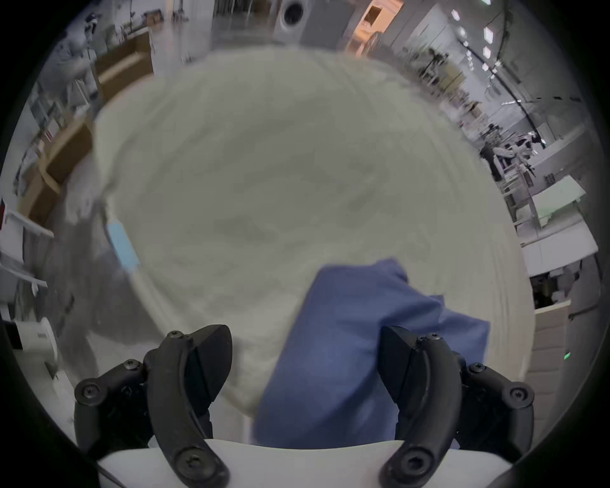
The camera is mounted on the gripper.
I want to know how far pixel 413,166 is from the camera.
A) 10.0 cm B) 15.3 cm C) 23.4 cm D) 6.6 cm
Answer:
C
I'd like the distance from the camera to pixel 300,172.
A) 4.1 cm B) 1.9 cm C) 19.2 cm D) 8.9 cm
Answer:
C
is pixel 355,189 nearer to camera compared to pixel 447,183
A) No B) Yes
Answer:
B
